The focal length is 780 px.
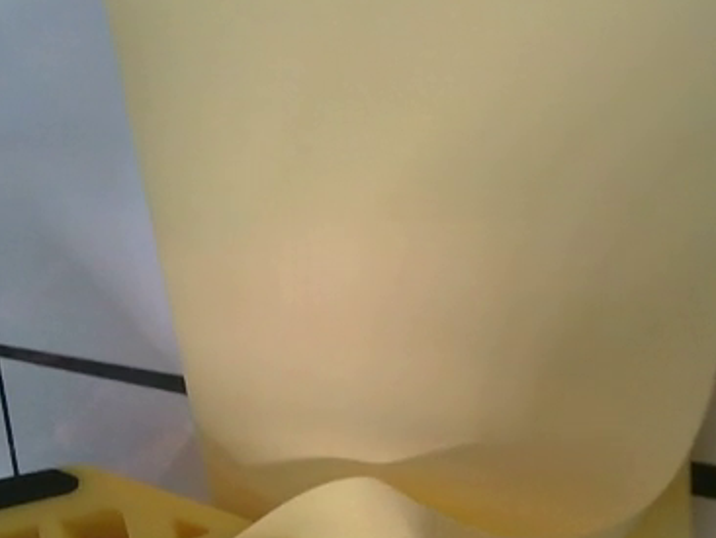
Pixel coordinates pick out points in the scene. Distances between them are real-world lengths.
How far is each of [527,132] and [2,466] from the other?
0.642ft

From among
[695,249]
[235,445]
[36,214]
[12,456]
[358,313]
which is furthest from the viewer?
[12,456]

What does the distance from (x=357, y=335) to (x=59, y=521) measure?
5.9cm

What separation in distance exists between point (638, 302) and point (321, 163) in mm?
51

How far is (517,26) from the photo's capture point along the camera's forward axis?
9.3cm

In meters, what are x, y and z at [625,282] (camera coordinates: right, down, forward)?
(0.030, 0.002, 0.088)

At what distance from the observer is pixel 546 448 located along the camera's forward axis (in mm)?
98

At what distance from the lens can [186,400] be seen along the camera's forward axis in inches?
5.98

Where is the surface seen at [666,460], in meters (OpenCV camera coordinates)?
(0.035, 0.022, 0.087)

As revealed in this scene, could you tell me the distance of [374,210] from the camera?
0.112m

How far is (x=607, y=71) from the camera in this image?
0.283ft

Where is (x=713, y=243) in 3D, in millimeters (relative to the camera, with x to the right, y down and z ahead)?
(37, -3, 81)

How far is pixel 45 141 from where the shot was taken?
174 millimetres

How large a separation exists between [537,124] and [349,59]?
0.031 meters

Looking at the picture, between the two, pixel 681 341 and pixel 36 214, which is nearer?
pixel 681 341

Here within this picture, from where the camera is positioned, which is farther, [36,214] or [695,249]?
[36,214]

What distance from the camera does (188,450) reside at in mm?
154

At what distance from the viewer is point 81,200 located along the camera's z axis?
0.167 m

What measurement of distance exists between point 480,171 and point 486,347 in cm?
2.3

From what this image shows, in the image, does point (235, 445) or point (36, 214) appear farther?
point (36, 214)

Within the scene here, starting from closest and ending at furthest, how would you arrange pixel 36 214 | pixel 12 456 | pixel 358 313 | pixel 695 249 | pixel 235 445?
pixel 695 249, pixel 358 313, pixel 235 445, pixel 36 214, pixel 12 456

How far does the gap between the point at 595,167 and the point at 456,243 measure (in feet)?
0.070

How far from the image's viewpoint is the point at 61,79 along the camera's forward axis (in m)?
0.165
